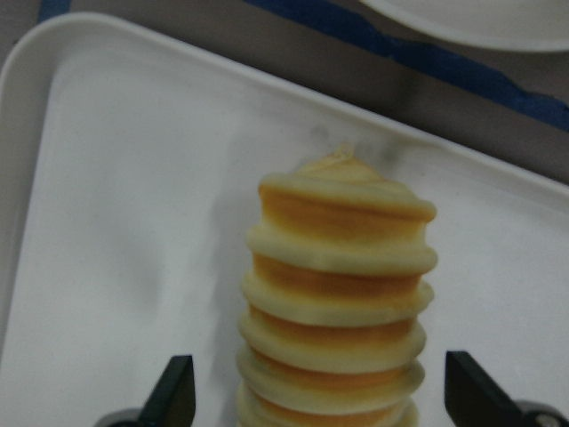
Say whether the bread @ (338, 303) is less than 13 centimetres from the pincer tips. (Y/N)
Y

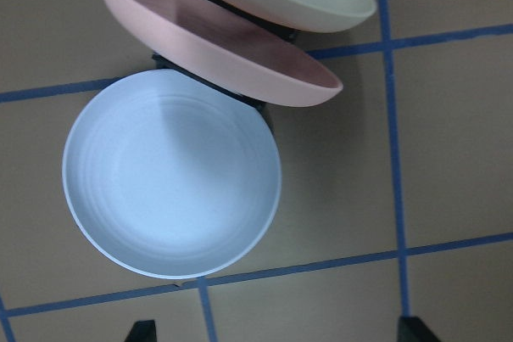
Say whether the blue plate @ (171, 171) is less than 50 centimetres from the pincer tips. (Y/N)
Y

